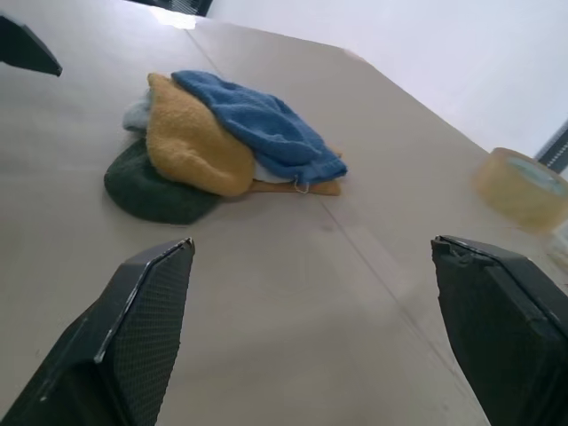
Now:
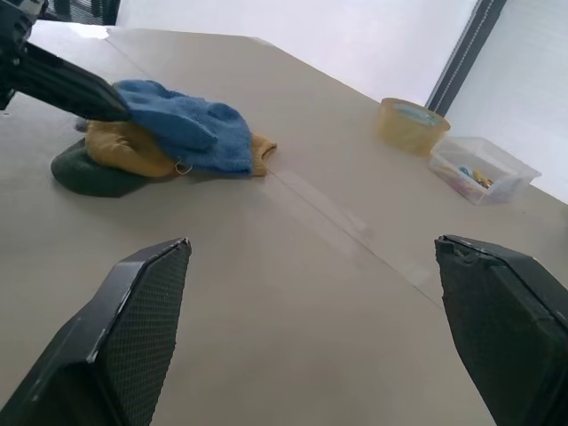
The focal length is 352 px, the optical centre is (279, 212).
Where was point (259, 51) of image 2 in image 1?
[349, 66]
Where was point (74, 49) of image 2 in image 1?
[149, 34]
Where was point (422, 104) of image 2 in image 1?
[534, 158]
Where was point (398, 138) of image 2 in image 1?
[505, 202]
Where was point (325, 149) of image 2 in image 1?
[412, 202]
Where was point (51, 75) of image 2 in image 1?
moved
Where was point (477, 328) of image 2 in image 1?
on the gripper
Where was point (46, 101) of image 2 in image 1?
moved
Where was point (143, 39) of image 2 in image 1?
[226, 34]
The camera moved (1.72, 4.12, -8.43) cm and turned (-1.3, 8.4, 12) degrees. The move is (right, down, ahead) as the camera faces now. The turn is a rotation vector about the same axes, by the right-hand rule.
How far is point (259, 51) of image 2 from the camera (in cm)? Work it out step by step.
In image 1: (349, 66)
Lens distortion: small
Corrected for the turn = (349, 66) rotated by (1.3, -8.4, -12) degrees = (265, 52)
Disparity in x = 265 - 259 = 6 px, too small to triangulate
Estimated depth ~ 79.0 cm
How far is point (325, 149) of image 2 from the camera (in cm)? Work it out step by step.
In image 1: (412, 202)
Lens distortion: small
Corrected for the turn = (412, 202) rotated by (1.3, -8.4, -12) degrees = (351, 174)
Disparity in x = 351 - 325 = 26 px
Pixels from centre = 351 - 279 = 72 px
Depth = (focal length * move right - pixels from centre * move ahead) / disparity = (352 * 1.72 - 72 * (-8.43)) / 26 = (605.44 - (-606.96)) / 26 = 1212.4 / 26 = 46.6 cm
